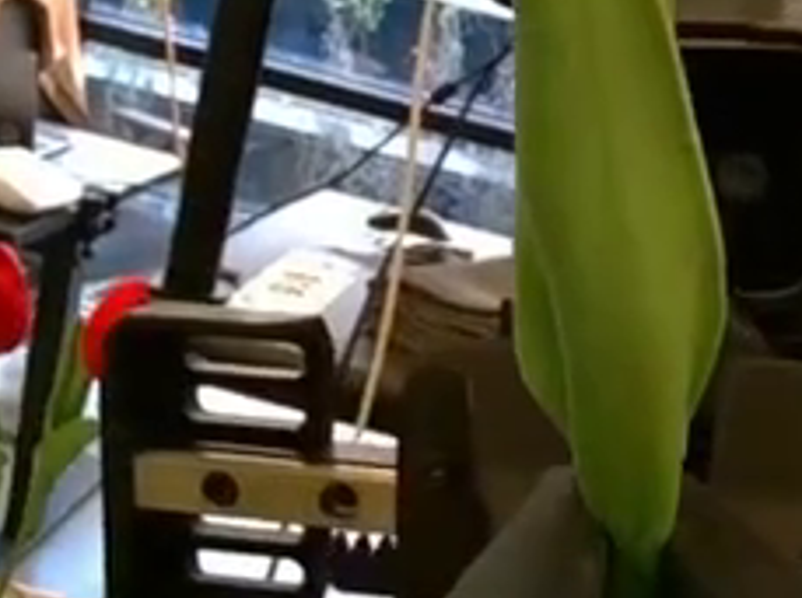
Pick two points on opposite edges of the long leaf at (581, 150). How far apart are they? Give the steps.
True span ≈ 1.5 cm
Opposite edges: (515, 155), (697, 144)
Span in pixels = √((697 − 515)² + (155 − 144)²) = 182 px
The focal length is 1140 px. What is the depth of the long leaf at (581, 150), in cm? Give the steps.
Distance from the camera = focal length × true span / span in pixels = 1140 × 1.5 / 182 = 9.4 cm
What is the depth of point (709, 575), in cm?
8.1
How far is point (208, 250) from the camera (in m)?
0.991
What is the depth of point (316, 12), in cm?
318.6
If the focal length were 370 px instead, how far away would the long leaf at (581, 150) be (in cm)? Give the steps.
Distance from the camera = focal length × true span / span in pixels = 370 × 1.5 / 182 = 3.0 cm
